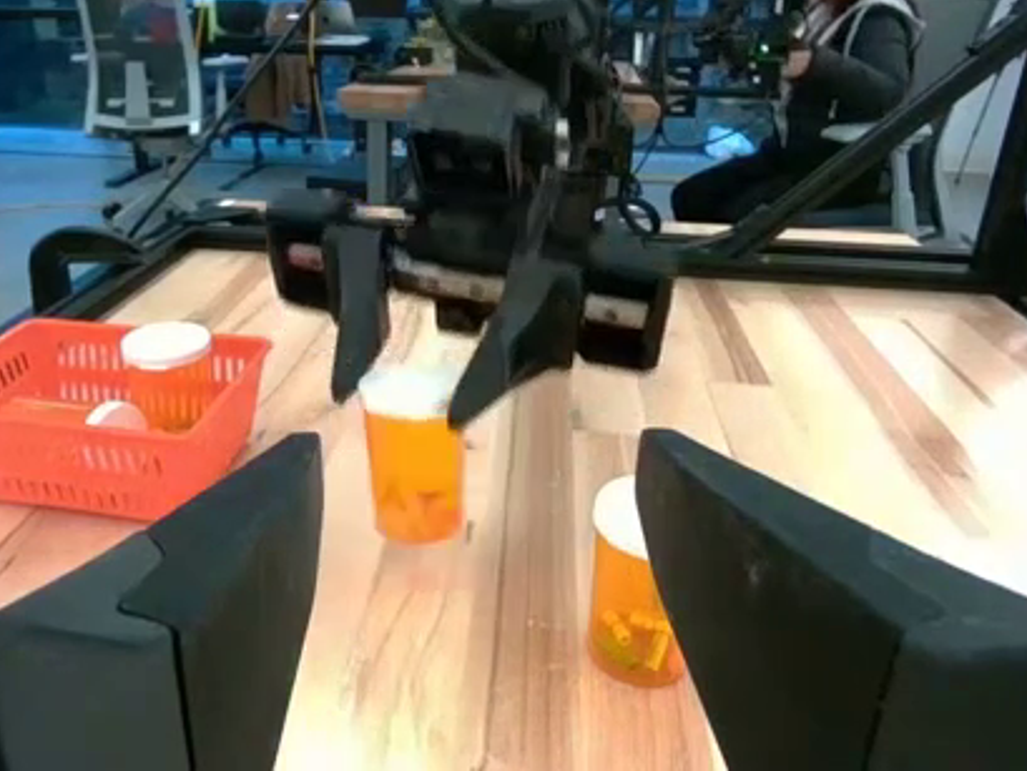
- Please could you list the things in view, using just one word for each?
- Bottles, basket, table, grippers, chair, person
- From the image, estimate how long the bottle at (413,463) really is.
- 7.8 centimeters or so.
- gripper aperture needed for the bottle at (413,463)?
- Around 3.9 centimeters, I'd say.
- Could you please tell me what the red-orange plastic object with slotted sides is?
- It is a small plastic basket.
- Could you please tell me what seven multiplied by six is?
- Seven multiplied by six is forty-two.
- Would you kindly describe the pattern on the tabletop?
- The tabletop has a wood grain pattern of light planks with darker brown streaks.
